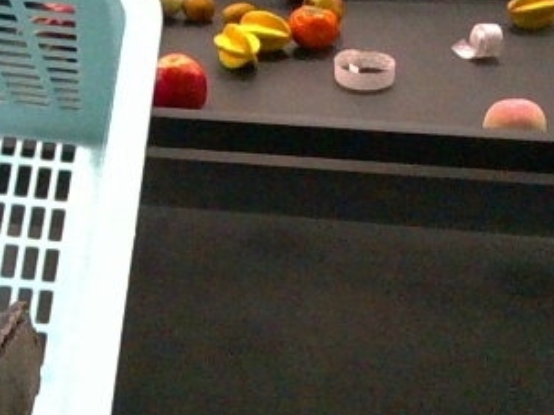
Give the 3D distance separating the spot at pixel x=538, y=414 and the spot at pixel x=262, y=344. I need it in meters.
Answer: That's roughly 0.242 m.
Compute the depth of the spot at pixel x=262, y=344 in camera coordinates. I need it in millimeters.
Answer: The spot at pixel x=262, y=344 sits about 681 mm away.
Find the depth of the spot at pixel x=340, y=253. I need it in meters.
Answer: Around 0.786 m.
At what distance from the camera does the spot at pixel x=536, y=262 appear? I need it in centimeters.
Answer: Close to 77.2 cm.
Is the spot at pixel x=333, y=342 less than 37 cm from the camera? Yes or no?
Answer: No.
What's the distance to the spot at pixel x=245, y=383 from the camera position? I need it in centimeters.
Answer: The depth is 64.3 cm.
